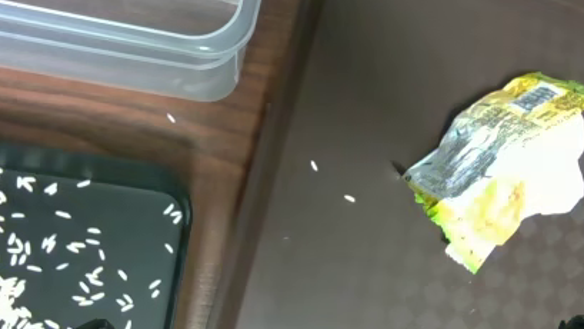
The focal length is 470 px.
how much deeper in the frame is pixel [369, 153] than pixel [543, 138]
3.7 cm

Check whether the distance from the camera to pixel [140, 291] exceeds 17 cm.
yes

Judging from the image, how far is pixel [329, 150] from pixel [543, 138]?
12.2 cm

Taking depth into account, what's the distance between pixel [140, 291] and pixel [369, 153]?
15.1 cm

